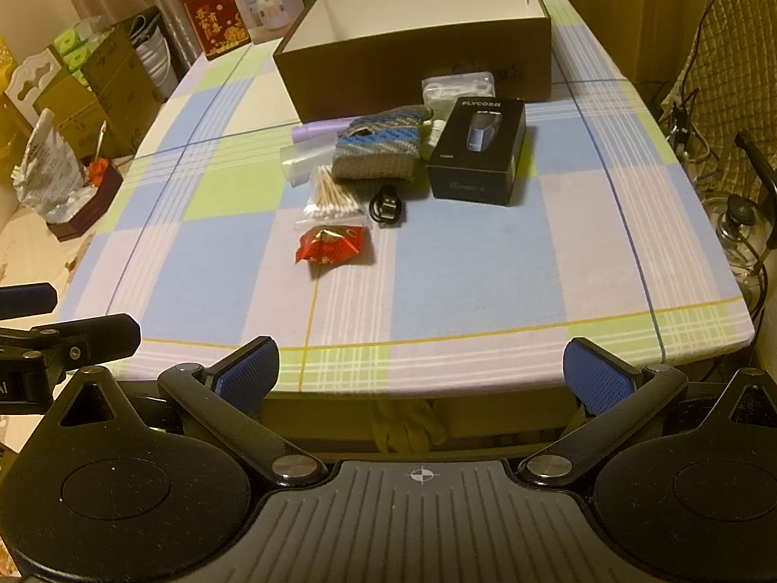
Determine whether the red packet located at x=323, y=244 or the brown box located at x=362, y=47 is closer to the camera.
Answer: The red packet
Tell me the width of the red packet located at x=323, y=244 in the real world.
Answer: 37 millimetres
